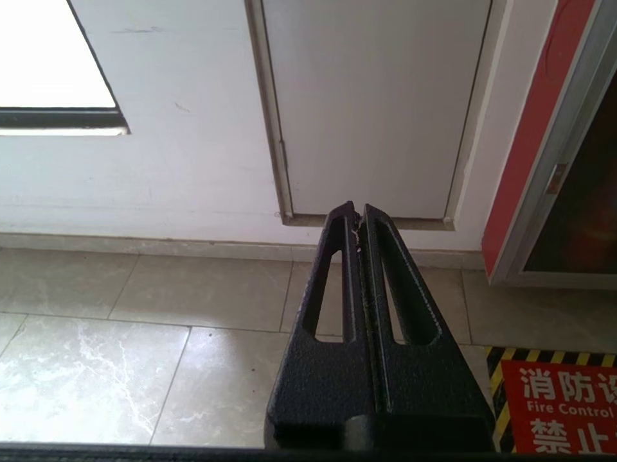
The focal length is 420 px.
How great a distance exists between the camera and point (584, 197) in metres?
0.955

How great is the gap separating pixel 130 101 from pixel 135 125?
77 mm

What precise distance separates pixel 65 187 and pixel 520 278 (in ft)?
4.814

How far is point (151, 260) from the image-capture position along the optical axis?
1.569 m

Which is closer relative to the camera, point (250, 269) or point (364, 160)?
point (364, 160)

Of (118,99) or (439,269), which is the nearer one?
(118,99)

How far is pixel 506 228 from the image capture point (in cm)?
108.9

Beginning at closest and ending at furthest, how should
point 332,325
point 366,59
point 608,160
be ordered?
point 608,160, point 366,59, point 332,325

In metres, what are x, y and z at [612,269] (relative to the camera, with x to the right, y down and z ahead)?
(0.840, 0.105, 1.115)

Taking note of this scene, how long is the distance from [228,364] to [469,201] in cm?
87.7

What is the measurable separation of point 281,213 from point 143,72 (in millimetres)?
567

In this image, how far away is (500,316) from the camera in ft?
4.243

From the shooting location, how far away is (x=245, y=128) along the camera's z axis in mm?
1157

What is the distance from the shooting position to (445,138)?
1.132 metres

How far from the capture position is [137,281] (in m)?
1.512

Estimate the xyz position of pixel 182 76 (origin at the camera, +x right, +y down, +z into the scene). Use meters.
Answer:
(-0.318, -0.394, 1.064)

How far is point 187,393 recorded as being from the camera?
4.003 feet
